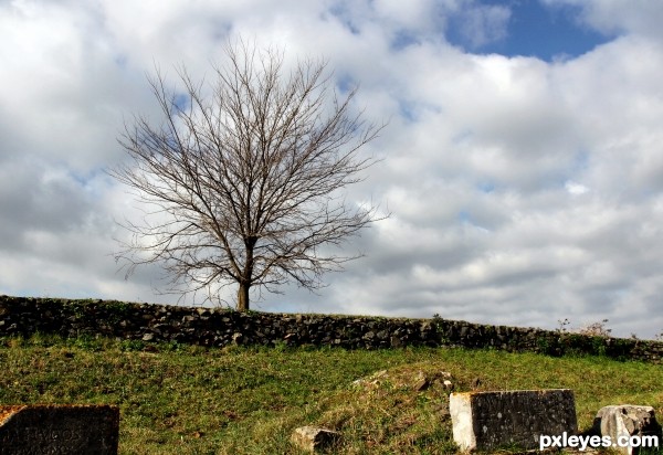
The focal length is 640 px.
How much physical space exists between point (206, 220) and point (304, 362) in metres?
8.05

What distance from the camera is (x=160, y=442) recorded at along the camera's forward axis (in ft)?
33.0

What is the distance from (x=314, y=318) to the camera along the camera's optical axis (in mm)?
19641

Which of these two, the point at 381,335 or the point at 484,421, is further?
the point at 381,335

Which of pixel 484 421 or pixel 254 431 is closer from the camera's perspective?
pixel 484 421

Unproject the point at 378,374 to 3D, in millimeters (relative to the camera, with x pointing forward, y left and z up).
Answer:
(11906, -880, -2763)

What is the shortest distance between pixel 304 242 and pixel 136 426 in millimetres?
12092

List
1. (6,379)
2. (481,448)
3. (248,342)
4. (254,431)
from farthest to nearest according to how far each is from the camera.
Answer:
1. (248,342)
2. (6,379)
3. (254,431)
4. (481,448)

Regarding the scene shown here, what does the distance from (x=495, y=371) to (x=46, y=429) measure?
14.6 m

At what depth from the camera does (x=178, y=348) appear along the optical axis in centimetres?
1703

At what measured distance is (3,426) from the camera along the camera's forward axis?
5.20m

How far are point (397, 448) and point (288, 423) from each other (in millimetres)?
2467

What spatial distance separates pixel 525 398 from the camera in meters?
7.85

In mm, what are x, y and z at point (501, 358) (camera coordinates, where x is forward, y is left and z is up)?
(20734, -5533, -4272)

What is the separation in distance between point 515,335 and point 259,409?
13.2 metres

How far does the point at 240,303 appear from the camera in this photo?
875 inches

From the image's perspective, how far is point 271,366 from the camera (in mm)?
15578

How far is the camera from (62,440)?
17.9ft

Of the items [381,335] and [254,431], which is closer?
[254,431]

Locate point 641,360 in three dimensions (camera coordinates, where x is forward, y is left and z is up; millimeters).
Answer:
(25172, -12275, -5273)

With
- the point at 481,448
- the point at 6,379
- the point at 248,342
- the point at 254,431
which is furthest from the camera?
the point at 248,342

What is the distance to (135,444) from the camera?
9547 mm

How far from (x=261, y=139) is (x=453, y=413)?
1662 centimetres
